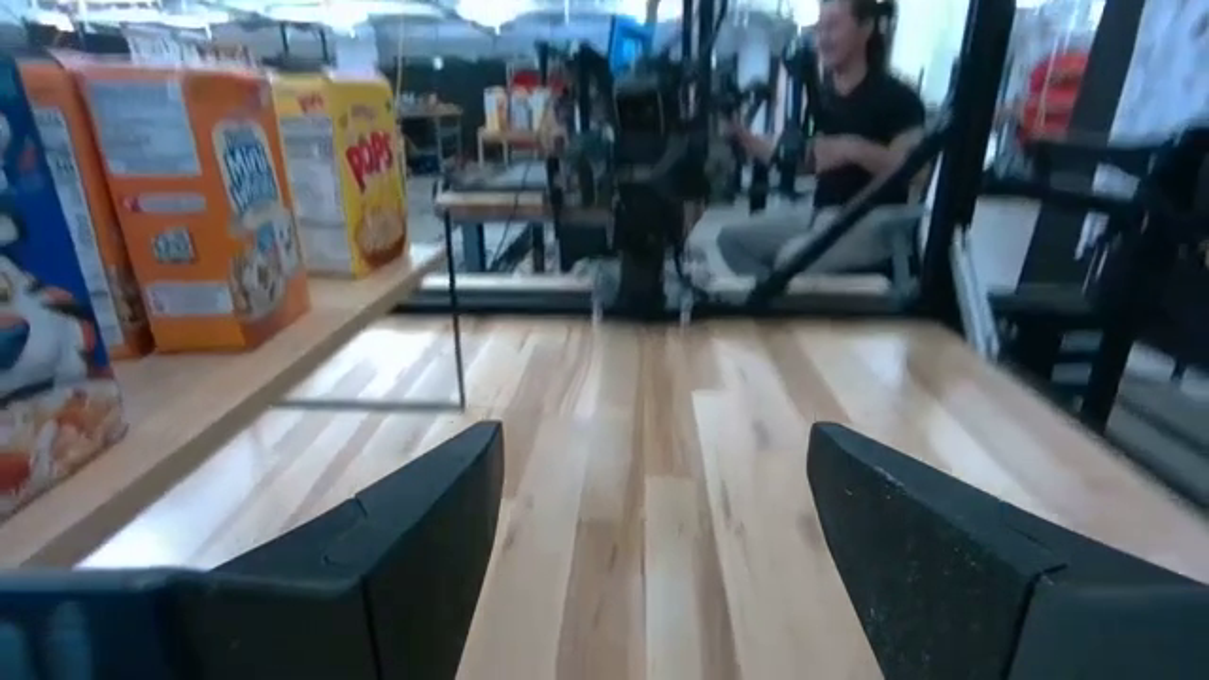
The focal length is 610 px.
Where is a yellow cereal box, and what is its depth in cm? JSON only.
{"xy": [333, 106], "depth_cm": 36.3}
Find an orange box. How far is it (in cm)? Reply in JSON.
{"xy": [57, 102], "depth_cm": 23.4}
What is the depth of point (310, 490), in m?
0.43
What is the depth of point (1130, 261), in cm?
72.3
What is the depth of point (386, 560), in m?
0.06
